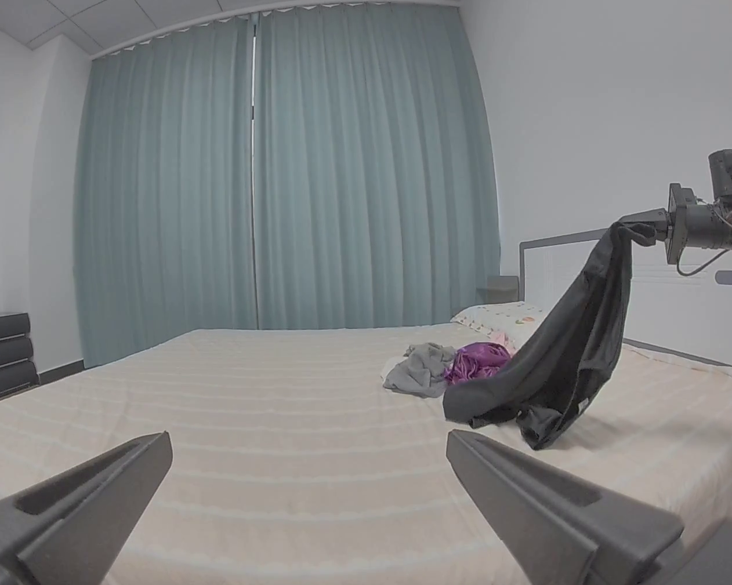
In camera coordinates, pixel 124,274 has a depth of 1.821 metres.
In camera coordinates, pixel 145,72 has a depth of 1.713 metres.
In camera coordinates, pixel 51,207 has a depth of 1.495 metres.
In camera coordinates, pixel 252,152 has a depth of 1.856 metres.
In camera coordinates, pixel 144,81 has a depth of 1.719 metres.
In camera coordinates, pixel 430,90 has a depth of 1.949 metres.
